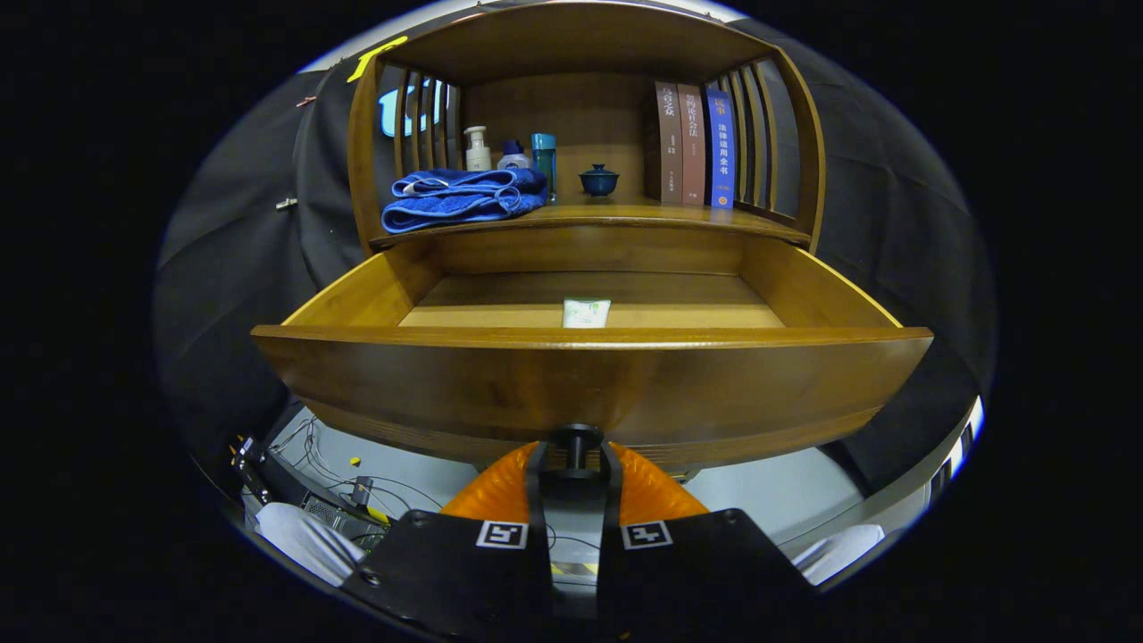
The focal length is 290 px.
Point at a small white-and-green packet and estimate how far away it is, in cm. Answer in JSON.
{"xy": [586, 313], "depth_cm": 29.9}
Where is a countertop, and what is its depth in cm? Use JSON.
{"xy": [625, 214], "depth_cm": 27.2}
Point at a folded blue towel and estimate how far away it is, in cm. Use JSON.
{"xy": [464, 198], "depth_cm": 26.3}
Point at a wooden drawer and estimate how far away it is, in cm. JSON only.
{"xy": [589, 375], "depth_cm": 12.3}
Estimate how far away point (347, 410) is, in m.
0.155
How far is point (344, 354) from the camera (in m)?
0.125
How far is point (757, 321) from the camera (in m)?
0.295
